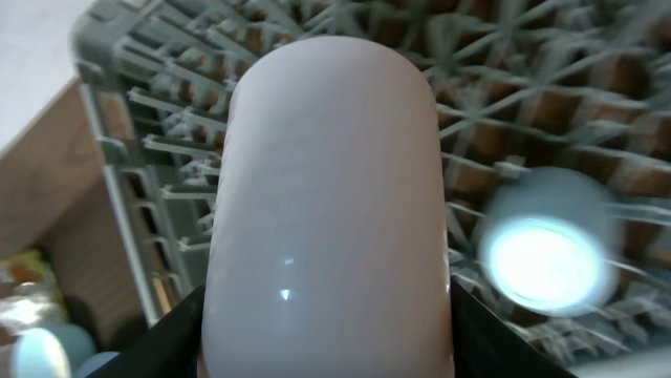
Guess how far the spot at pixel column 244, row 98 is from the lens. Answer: 0.094 meters
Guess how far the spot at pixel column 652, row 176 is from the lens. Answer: 0.238 meters
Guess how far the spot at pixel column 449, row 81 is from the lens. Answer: 0.291 meters
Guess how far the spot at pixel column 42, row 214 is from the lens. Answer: 0.538 meters
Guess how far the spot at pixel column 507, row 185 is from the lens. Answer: 0.244 meters
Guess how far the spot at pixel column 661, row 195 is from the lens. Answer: 0.237 meters
